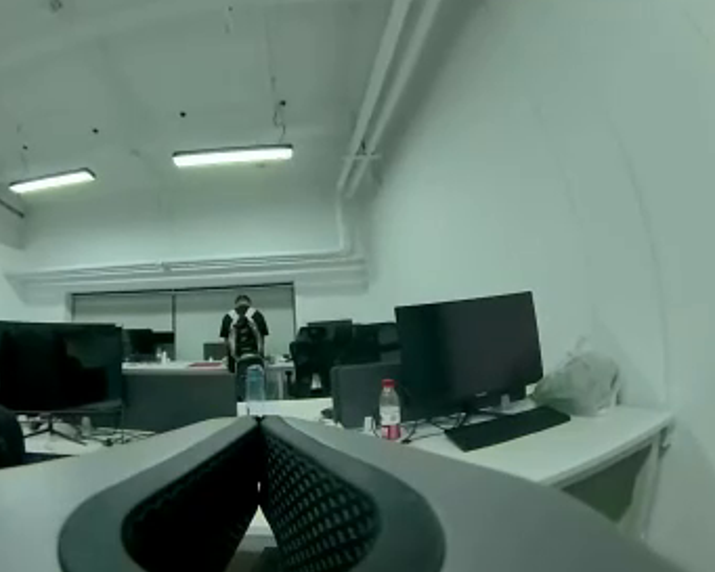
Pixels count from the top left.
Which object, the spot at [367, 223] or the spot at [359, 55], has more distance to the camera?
spot at [367, 223]

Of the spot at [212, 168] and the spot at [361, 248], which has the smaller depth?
spot at [212, 168]

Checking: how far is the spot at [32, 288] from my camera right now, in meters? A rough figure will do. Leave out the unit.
3.3

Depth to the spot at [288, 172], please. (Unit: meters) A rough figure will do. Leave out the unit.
4.2

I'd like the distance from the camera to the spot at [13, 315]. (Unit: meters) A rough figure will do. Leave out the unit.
3.0

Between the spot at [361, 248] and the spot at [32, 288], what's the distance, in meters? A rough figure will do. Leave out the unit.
5.3

